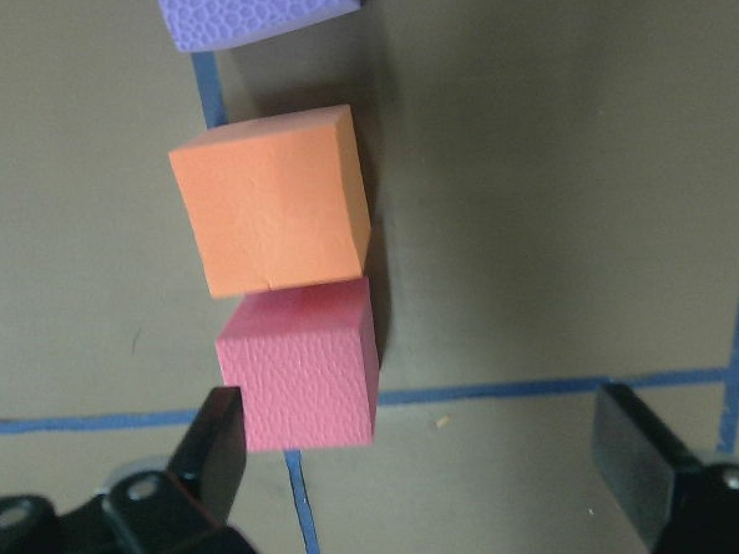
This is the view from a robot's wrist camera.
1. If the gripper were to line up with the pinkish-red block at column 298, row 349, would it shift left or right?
left
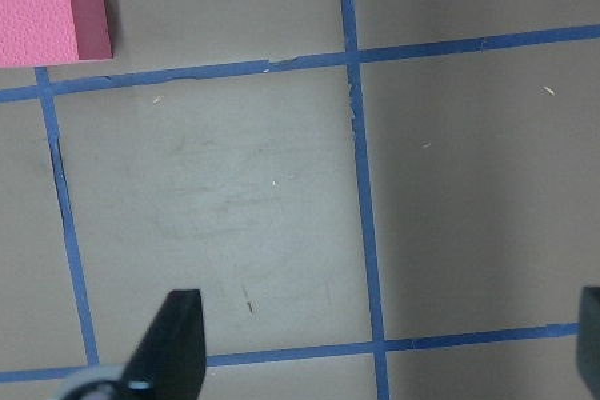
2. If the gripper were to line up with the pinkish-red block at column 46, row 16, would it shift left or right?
left
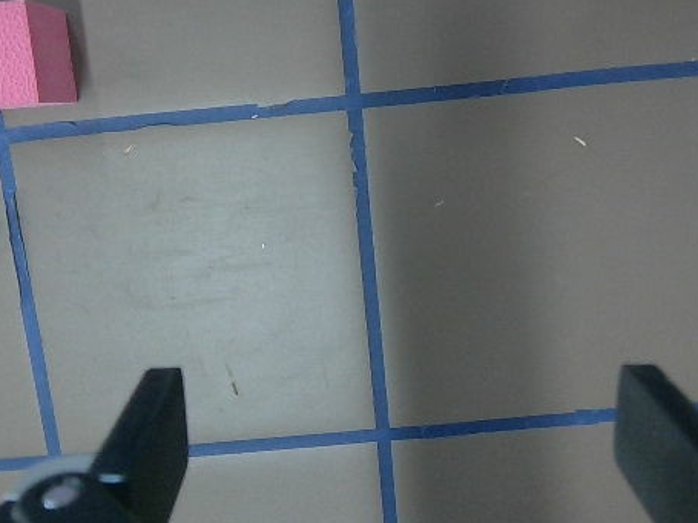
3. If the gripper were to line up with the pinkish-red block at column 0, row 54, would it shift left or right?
left
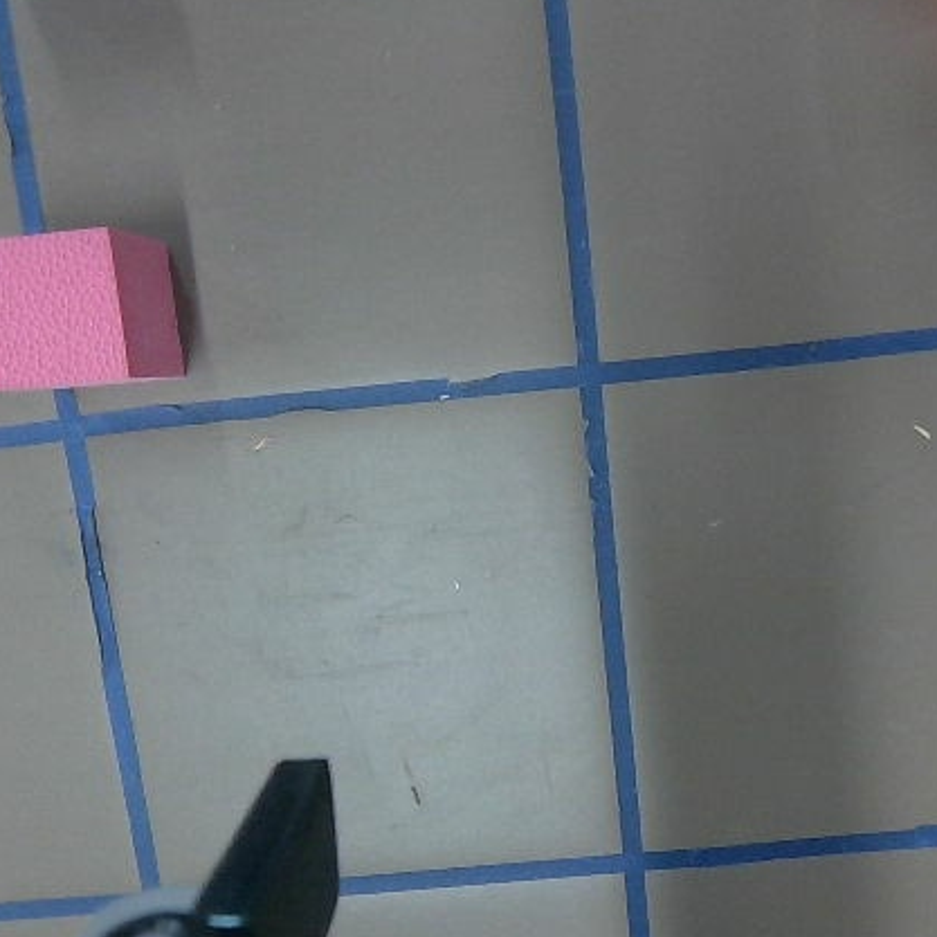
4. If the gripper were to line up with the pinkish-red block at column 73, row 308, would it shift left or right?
left
